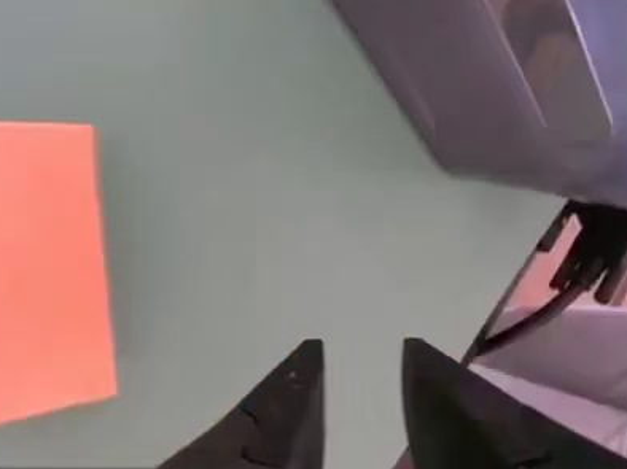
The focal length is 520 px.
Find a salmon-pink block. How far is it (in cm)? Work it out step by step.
Position in the image: (5, 315)
Edge pixels: (6, 123), (35, 414)
Size in pixels = sqrt((35 - 6)^2 + (414 - 123)^2) = 292 px
Actual size ≈ 5.9 cm
Distance = focal length * actual size / size in pixels = 520 * 5.9 / 292 = 10.5 cm
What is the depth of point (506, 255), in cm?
21.5
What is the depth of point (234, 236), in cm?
14.5
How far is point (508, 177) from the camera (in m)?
0.161
